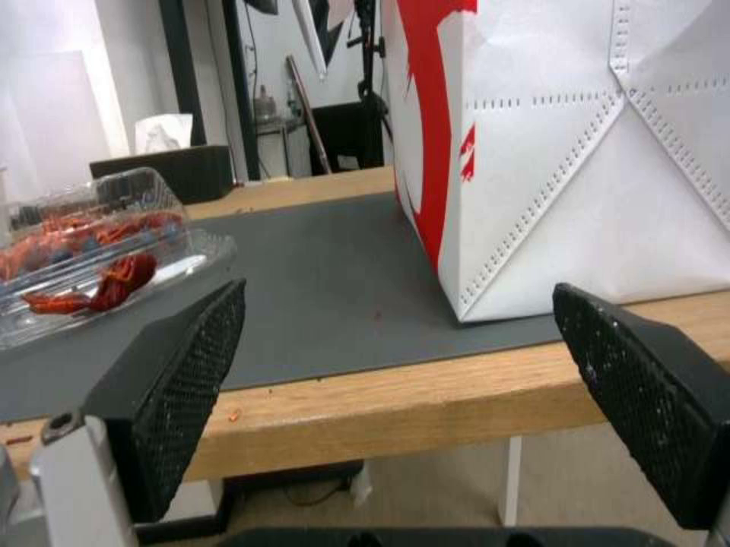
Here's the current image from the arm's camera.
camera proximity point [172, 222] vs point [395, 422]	Point [395, 422]
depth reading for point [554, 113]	204 millimeters
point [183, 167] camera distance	706 millimeters
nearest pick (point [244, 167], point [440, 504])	Point [440, 504]
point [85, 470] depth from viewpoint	60 millimeters
